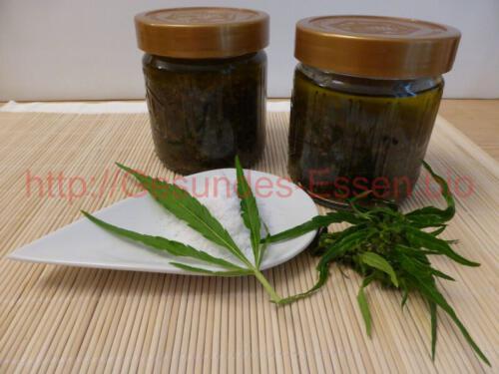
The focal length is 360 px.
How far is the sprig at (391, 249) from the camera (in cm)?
17.0
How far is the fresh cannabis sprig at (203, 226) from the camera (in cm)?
19.1
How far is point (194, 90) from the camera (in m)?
0.216
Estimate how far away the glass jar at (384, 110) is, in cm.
22.6
